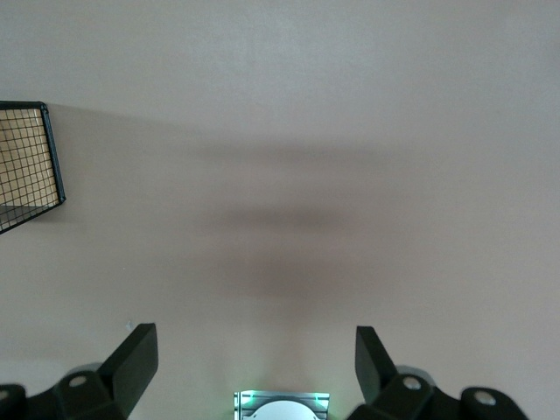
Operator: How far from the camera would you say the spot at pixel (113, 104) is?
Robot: 50.2 centimetres.
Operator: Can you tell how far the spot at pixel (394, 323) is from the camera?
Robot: 63.5 centimetres.
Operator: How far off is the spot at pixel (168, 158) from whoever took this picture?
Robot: 53.0 centimetres.
